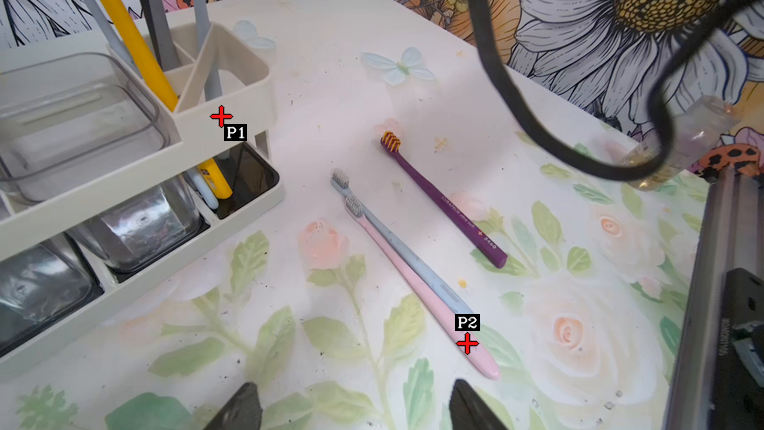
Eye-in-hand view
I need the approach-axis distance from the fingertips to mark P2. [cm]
10.3

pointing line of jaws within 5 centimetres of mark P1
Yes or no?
no

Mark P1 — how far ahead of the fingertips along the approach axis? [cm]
12.5

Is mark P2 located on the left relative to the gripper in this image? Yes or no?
no

